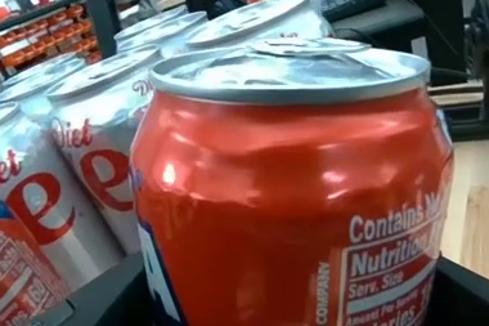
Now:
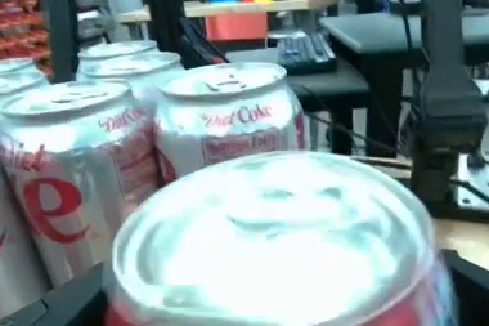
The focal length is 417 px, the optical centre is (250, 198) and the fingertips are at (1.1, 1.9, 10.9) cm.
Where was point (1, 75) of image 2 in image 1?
[49, 71]
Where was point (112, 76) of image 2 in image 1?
[142, 45]
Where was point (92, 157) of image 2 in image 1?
[133, 123]
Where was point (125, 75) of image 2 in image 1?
[154, 41]
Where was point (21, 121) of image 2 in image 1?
[64, 102]
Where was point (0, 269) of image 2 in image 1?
[76, 244]
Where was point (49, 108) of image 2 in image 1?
[85, 84]
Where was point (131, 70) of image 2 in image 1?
[161, 35]
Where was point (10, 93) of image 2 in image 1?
[55, 82]
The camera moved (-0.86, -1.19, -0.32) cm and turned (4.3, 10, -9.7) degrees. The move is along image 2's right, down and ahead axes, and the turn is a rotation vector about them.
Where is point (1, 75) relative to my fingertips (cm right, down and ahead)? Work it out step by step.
In image 1: (49, 71)
Lens distortion: small
Without the rotation = (49, 71) rotated by (-4.3, -10, 9.7) degrees = (-18, 53)
Disparity in y = 53 - 75 = -22 px
Pixels from centre = 53 - 198 = -145 px
Depth = (focal length * move down - pixels from centre * move ahead) / disparity = (417 * (-1.19) - (-145) * (-0.32)) / (-22) = (-496.23 - 46.4) / (-22) = -542.63 / (-22) = 24.7 cm
Right of the camera = (x - centre x) * depth / focal length = (1 - 250) * 24.7 / 417 = -14.7 cm
Down from the camera = (y - centre y) * depth / focal length = (75 - 198) * 24.7 / 417 = -7.3 cm
Offset = (right, down, depth) - fingertips = (-14.7, -7.3, 24.7) - (1.1, 1.9, 10.9) = (-15.8, -9.2, 13.8) cm
Between the fingers? no
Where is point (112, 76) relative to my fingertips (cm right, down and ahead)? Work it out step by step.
In image 1: (142, 45)
Lens distortion: small
Without the rotation = (142, 45) rotated by (-4.3, -10, 9.7) degrees = (91, 49)
Disparity in y = 49 - 76 = -27 px
Pixels from centre = 49 - 198 = -149 px
Depth = (focal length * move down - pixels from centre * move ahead) / disparity = (417 * (-1.19) - (-149) * (-0.32)) / (-27) = (-496.23 - 47.68) / (-27) = -543.91 / (-27) = 20.1 cm
Right of the camera = (x - centre x) * depth / focal length = (112 - 250) * 20.1 / 417 = -6.7 cm
Down from the camera = (y - centre y) * depth / focal length = (76 - 198) * 20.1 / 417 = -5.9 cm
Offset = (right, down, depth) - fingertips = (-6.7, -5.9, 20.1) - (1.1, 1.9, 10.9) = (-7.8, -7.8, 9.2) cm
Between the fingers? no
